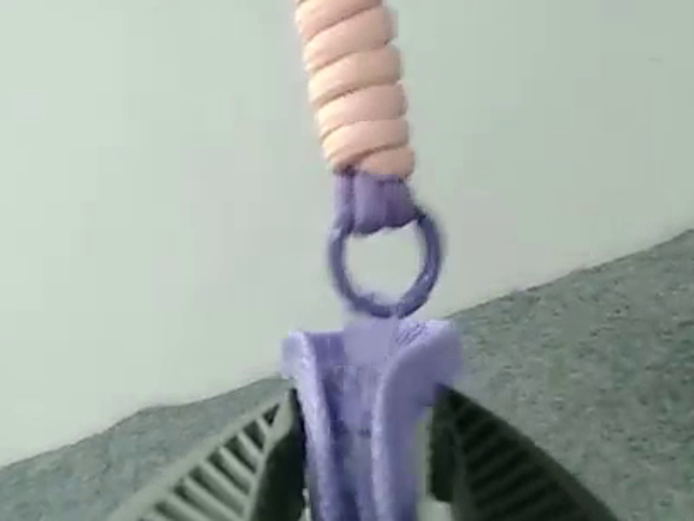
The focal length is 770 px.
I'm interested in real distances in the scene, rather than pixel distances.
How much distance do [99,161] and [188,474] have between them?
38.8 cm

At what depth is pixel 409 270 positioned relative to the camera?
53.2cm

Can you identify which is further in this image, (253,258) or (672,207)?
(672,207)

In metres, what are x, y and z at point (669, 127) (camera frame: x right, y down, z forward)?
(0.224, -0.092, 0.535)

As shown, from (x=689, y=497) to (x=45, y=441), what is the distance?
0.401 metres

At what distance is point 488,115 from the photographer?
0.504m

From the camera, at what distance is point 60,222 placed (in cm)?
47.4

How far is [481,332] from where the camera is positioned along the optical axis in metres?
0.520

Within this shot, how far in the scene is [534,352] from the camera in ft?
1.587

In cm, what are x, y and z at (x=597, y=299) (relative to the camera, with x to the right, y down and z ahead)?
(16.9, 2.7, 51.6)

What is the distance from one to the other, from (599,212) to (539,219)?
46mm

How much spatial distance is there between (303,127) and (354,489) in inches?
14.84

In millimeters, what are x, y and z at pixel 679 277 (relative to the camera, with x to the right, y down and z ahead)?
(223, 12, 514)

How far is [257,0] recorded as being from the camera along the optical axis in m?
0.451

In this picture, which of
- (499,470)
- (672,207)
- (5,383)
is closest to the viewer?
(499,470)

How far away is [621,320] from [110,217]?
328 mm

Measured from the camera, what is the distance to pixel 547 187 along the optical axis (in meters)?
0.531

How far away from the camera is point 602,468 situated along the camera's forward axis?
0.384 meters

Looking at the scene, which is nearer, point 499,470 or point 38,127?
point 499,470

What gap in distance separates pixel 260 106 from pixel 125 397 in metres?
0.216

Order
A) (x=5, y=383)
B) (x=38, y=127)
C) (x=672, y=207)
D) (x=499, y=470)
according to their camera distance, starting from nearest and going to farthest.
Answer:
1. (x=499, y=470)
2. (x=38, y=127)
3. (x=5, y=383)
4. (x=672, y=207)

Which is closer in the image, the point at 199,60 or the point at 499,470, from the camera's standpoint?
the point at 499,470

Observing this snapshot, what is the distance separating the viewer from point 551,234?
1.785 ft
